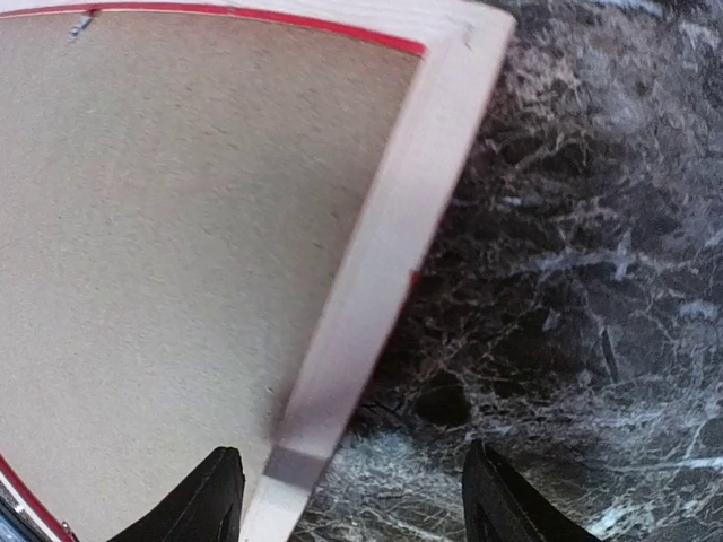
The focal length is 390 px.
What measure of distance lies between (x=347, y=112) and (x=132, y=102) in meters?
0.08

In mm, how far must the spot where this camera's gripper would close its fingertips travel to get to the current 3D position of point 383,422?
19

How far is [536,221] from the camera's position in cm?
9.0

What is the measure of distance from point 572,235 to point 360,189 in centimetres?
5.7

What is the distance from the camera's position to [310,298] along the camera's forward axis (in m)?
0.11

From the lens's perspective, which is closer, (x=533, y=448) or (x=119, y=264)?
(x=533, y=448)

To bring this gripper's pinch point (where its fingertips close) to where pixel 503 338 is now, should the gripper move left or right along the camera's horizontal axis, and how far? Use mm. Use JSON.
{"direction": "right", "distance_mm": 40}

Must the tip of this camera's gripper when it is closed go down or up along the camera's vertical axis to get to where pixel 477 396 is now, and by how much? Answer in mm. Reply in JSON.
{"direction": "up", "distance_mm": 17}

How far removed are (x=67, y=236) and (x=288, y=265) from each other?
0.10 m

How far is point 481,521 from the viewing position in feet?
0.26

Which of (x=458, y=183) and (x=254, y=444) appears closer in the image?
(x=458, y=183)

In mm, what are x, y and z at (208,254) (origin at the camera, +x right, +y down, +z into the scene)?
(-44, -5, 113)

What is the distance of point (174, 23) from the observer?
4.22 inches

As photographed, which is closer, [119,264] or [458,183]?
[458,183]

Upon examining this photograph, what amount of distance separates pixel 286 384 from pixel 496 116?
95 mm

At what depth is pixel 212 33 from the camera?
0.342ft

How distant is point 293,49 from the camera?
10.0cm

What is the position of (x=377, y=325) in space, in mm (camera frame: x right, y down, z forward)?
(7, 14, 101)

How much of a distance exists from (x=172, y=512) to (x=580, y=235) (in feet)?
0.37

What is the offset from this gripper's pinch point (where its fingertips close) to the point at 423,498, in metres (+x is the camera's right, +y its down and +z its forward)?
(0.023, 0.021, 0.015)

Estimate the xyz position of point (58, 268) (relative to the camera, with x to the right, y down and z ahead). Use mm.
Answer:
(-123, -2, 130)

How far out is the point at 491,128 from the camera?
0.09 metres

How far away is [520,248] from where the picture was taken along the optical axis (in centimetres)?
9.2

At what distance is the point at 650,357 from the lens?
8.5 centimetres
